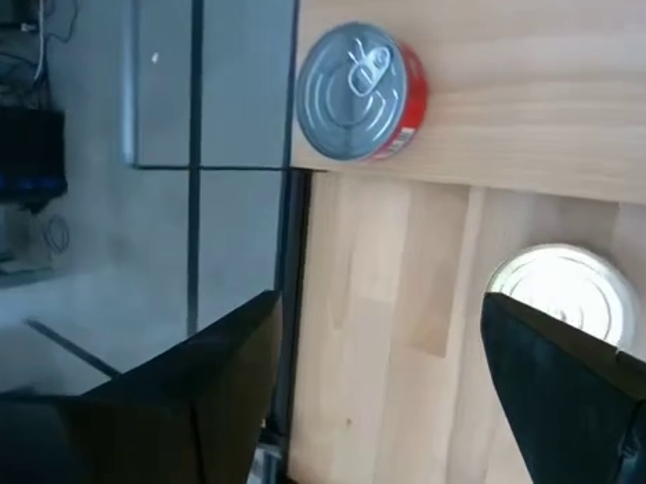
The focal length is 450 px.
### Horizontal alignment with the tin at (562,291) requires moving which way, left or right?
Right, as far as I can tell.

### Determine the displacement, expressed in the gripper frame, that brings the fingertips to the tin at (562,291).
Move 11.9 cm right, 6.1 cm down and 13.7 cm forward.

